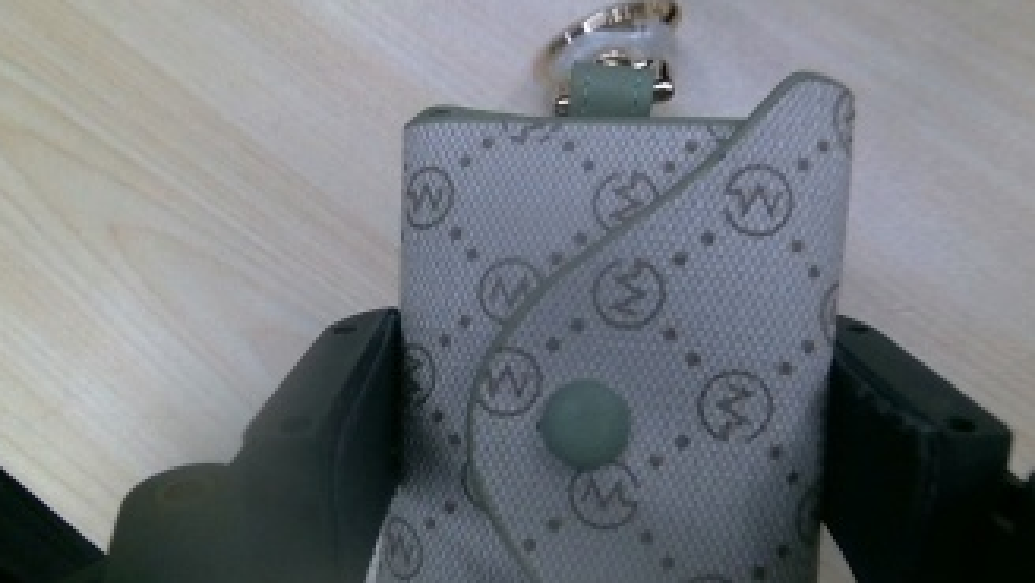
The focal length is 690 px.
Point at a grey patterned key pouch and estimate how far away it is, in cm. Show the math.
Location: (597, 549)
Edge pixels: (407, 369), (826, 399)
Apparent span = sqrt((826 - 407)^2 + (399 - 369)^2) = 420 px
Physical span: about 4.6 cm
Distance from the camera = focal length * physical span / apparent span = 690 * 4.6 / 420 = 7.6 cm
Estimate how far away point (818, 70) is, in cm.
13.4
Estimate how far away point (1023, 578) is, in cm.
6.2
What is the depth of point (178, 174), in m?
0.16
